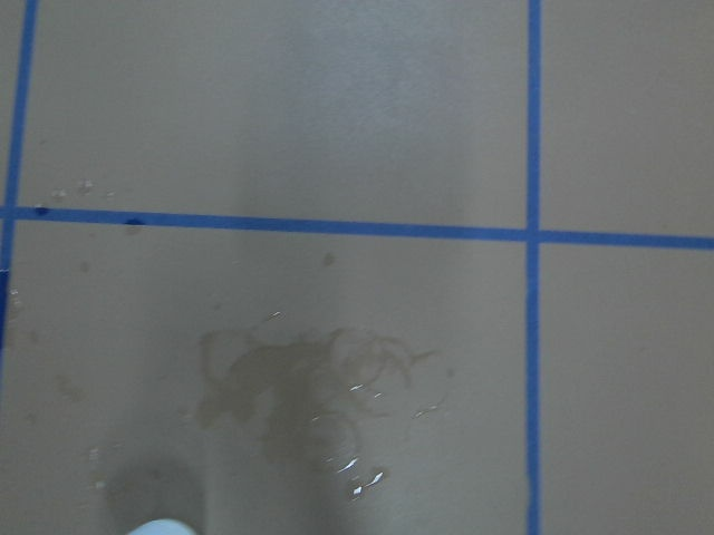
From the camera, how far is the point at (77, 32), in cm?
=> Its depth is about 40.8 centimetres.
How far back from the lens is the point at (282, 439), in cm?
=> 38.3 centimetres, roughly.
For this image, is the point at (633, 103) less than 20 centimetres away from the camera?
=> Nope
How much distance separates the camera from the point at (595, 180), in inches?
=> 15.8 inches, roughly.
